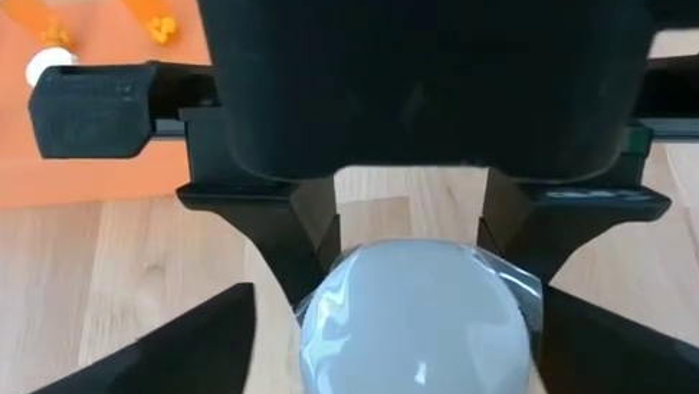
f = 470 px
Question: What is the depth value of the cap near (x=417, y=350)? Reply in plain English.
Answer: 9.0 cm or so.

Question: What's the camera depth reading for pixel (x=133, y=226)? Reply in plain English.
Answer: 27.8 cm or so.

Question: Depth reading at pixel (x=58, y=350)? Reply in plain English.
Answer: 25.4 cm, roughly.

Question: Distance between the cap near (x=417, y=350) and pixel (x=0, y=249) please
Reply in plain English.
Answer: Roughly 30.1 cm in a straight line.

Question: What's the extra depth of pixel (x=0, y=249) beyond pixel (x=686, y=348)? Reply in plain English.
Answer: 21.4 cm farther.

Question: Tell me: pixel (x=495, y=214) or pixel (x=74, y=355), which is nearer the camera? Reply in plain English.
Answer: Pixel (x=495, y=214) is the nearer one.

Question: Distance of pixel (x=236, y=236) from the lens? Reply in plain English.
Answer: Roughly 26.6 cm.

